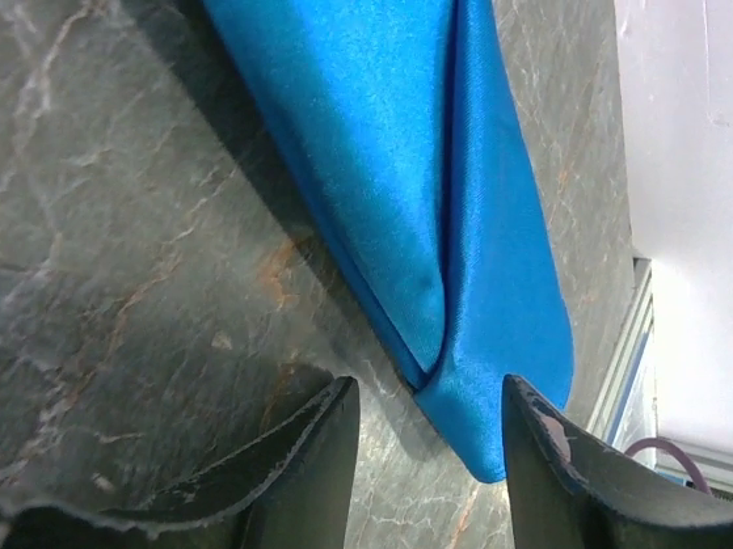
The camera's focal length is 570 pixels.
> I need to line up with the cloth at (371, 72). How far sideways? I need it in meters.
Left: 0.010 meters
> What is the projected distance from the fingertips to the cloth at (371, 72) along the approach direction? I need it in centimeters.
~3.0 centimeters
